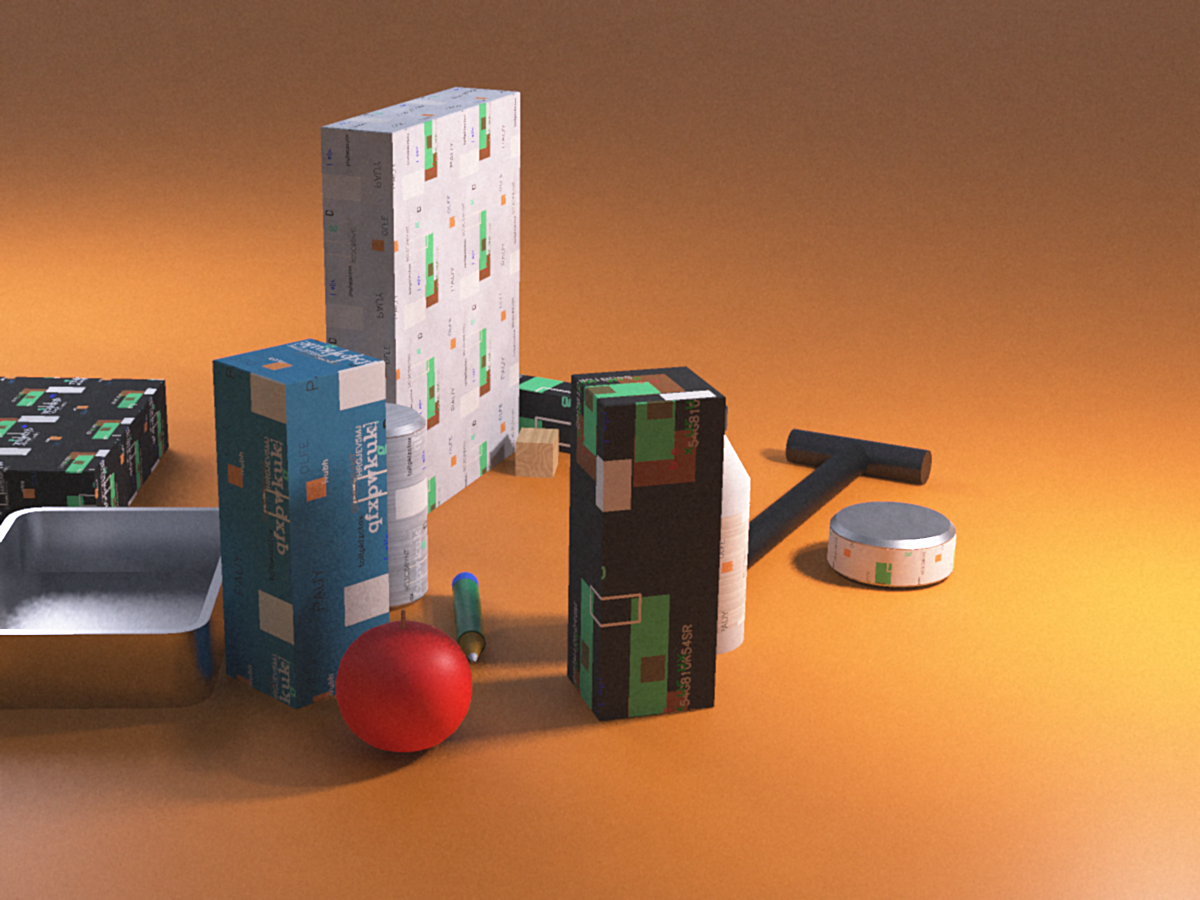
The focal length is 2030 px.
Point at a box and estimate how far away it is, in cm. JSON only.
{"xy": [300, 512], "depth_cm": 112.3}
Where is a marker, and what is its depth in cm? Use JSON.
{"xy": [468, 615], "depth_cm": 124.7}
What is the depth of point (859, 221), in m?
2.484
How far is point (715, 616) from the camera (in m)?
1.149
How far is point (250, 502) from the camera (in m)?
1.142
